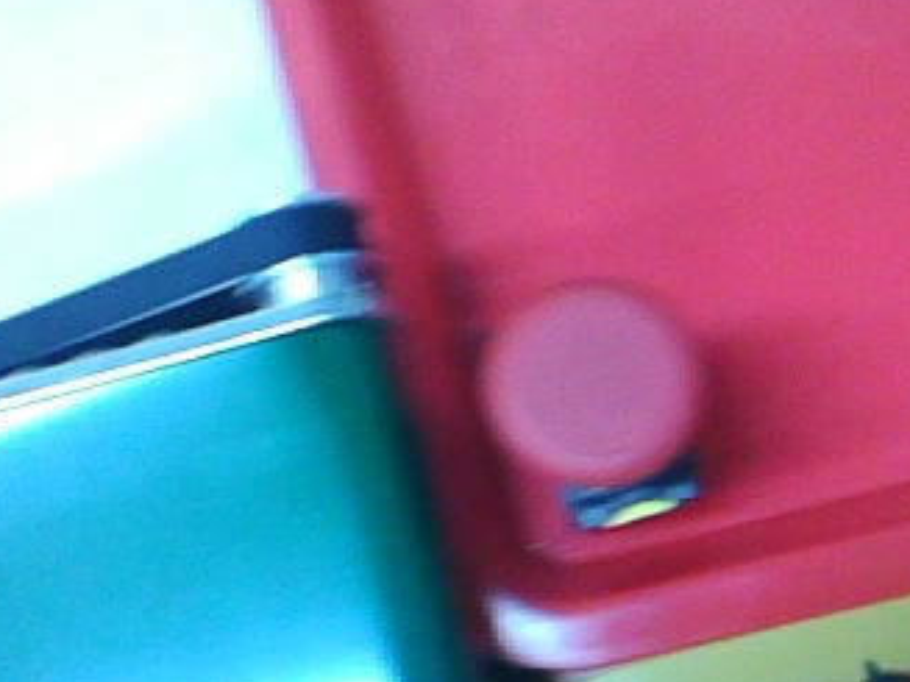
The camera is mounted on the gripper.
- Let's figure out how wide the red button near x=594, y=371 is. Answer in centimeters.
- approximately 3.7 centimetres
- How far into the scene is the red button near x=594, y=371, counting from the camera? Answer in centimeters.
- approximately 22.9 centimetres
